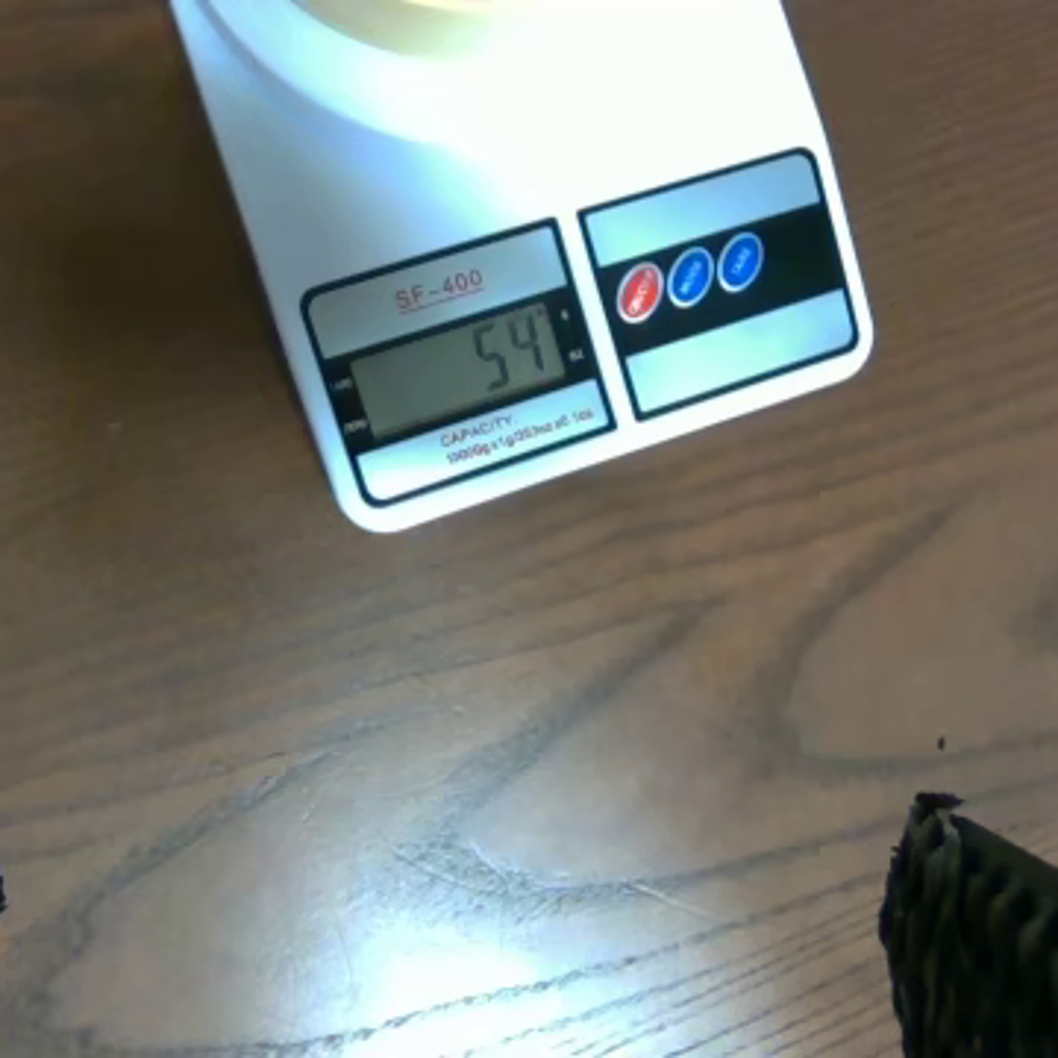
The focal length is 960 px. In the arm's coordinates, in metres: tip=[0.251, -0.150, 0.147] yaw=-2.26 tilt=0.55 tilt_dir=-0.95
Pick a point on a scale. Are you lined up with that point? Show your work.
Scale: at (539, 195)
Spot straight below the gripper: (352, 702)
Error right in the image ≈ 0.042 m
Error up in the image ≈ 0.128 m
Image right, in the arm's axes = (cos(yaw), sin(yaw)) = (cos(-2.26), sin(-2.26)) = (-0.636, -0.772)
Image up, in the arm's axes = (-sin(yaw), cos(yaw)) = (0.772, -0.636)
Move = error right × image right + error up × image up = 0.042 × (-0.636, -0.772) + 0.128 × (0.772, -0.636) = (0.072, -0.114) m
Goal = tip + move = (0.251, -0.150) + (0.072, -0.114) = (0.323, -0.264) m
Length of the move = √(0.072² + (-0.114)²) = 0.135 m
Lined up (within 0.02 m)? 0.135 ≥ 0.02, so no
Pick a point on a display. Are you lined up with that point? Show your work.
Display: at (486, 362)
Spot straight below the gripper: (352, 702)
Error right in the image ≈ 0.031 m
Error up in the image ≈ 0.087 m
Image right, in the arm's axes = (cos(yaw), sin(yaw)) = (cos(-2.26), sin(-2.26)) = (-0.636, -0.772)
Image up, in the arm's axes = (-sin(yaw), cos(yaw)) = (0.772, -0.636)
Move = error right × image right + error up × image up = 0.031 × (-0.636, -0.772) + 0.087 × (0.772, -0.636) = (0.047, -0.079) m
Goal = tip + move = (0.251, -0.150) + (0.047, -0.079) = (0.298, -0.229) m
Length of the move = √(0.047² + (-0.079)²) = 0.092 m
Lined up (within 0.02 m)? 0.092 ≥ 0.02, so no
